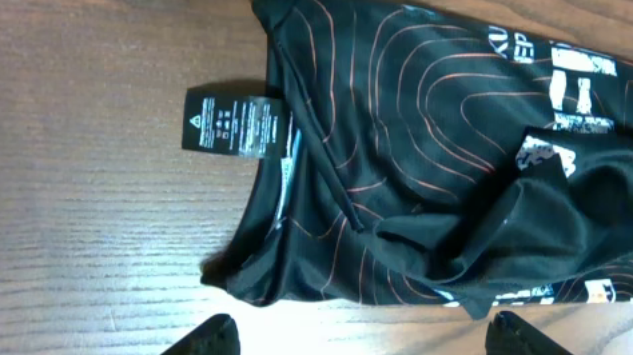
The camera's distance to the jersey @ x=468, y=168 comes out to 240 mm.
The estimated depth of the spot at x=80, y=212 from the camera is 215 mm.
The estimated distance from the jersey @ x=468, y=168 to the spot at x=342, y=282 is 95 mm.
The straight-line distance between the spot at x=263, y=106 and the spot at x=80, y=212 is 99 mm.
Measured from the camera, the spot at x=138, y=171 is 218 mm away.
